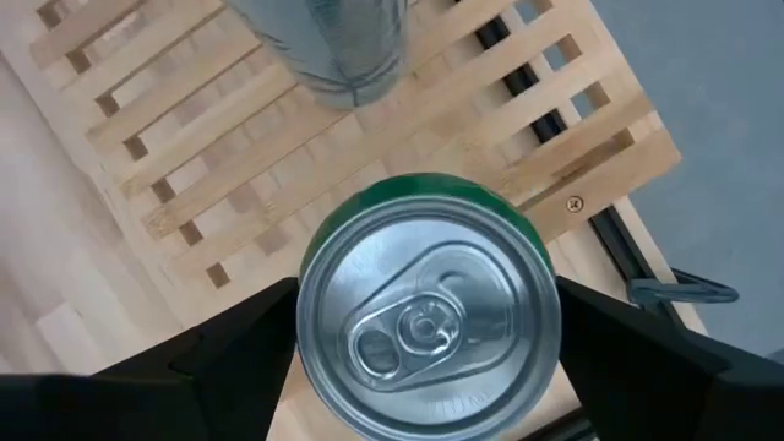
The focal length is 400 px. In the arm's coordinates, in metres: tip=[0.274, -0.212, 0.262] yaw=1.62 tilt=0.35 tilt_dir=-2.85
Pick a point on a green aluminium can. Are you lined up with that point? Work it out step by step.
Green aluminium can: at (429, 308)
Where the gripper would land: (428, 292)
Error right in the picture: about 0.000 m
Error up in the picture: about 0.001 m
Picture right, in the arm's axes = (cos(yaw), sin(yaw)) = (cos(1.62), sin(1.62)) = (-0.049, 0.999)
Picture up, in the arm's axes = (-sin(yaw), cos(yaw)) = (-0.999, -0.049)
Move = error right * picture right + error up * picture up = 0.000 * (-0.049, 0.999) + 0.001 * (-0.999, -0.049) = (-0.001, 0.000) m
New position = tip + move = (0.274, -0.212) + (-0.001, 0.000) = (0.273, -0.212) m
Distance to move = sqrt((-0.001)^2 + 0.000^2) = 0.001 m
Lined up (within 0.02 m)? 0.001 < 0.02, so yes
